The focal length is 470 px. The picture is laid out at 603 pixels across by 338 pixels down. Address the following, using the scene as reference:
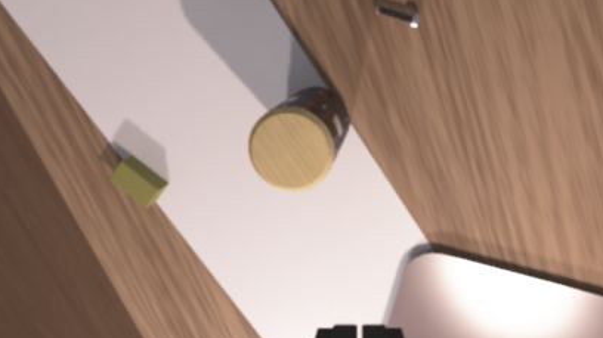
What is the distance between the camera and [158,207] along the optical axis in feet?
1.746

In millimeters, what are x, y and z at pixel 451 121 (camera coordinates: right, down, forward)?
(145, -46, 439)

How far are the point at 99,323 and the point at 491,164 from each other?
1.582 metres

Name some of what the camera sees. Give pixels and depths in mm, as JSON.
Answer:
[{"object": "bolt", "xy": [402, 16], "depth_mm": 410}, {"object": "block", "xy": [138, 180], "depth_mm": 500}, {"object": "can", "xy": [299, 139], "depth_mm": 346}]

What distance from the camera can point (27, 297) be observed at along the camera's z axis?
168.8 centimetres

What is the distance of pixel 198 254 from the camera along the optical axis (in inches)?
21.24

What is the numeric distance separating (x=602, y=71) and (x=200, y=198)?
41.5 cm

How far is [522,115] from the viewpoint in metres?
0.424

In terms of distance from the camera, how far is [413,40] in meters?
0.424

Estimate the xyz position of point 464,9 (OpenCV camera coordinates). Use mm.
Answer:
(147, -143, 407)

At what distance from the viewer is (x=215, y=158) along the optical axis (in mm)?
500

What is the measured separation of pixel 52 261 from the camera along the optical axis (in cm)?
162.2

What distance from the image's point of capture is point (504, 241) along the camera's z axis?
464 millimetres
